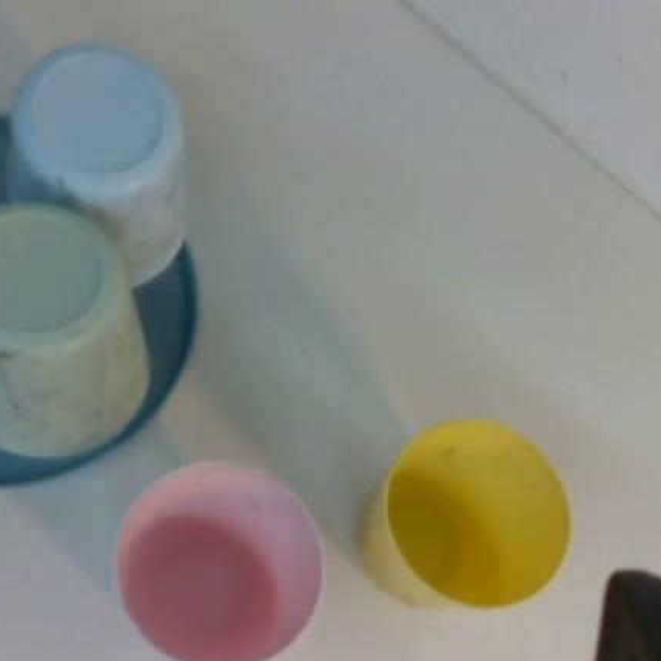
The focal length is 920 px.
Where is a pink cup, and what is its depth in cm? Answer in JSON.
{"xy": [218, 547], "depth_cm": 41.1}
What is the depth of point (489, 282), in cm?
50.7
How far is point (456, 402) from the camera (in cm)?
47.9
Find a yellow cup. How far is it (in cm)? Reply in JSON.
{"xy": [467, 520], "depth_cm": 44.6}
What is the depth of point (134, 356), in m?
0.34
